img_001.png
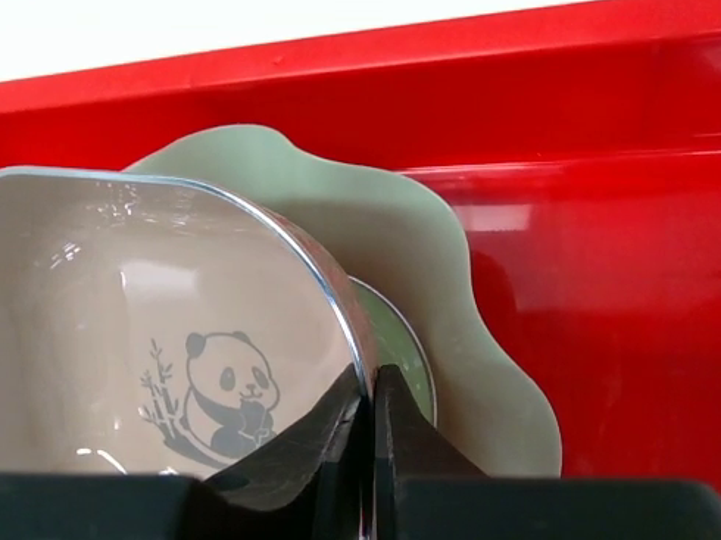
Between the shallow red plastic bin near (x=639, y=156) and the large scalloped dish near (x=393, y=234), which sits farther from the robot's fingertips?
shallow red plastic bin
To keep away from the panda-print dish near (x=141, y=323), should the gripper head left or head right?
right
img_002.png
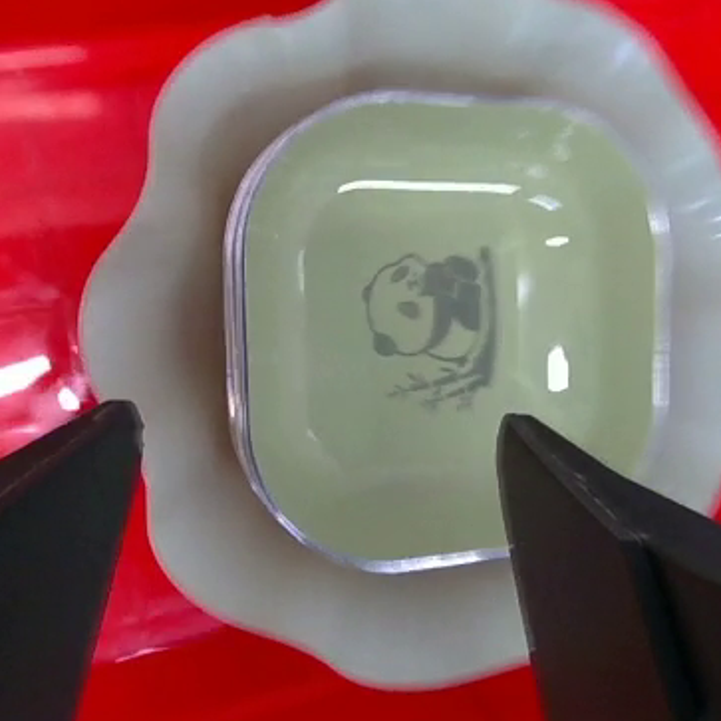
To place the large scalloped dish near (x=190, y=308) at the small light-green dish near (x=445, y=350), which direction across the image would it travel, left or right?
right
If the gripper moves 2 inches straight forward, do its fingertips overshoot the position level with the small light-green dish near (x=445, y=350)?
no
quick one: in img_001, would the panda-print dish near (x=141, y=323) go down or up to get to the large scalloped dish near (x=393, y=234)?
up
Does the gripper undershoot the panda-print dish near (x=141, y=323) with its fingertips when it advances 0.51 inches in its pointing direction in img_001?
yes
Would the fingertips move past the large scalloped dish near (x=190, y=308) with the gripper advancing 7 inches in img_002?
yes
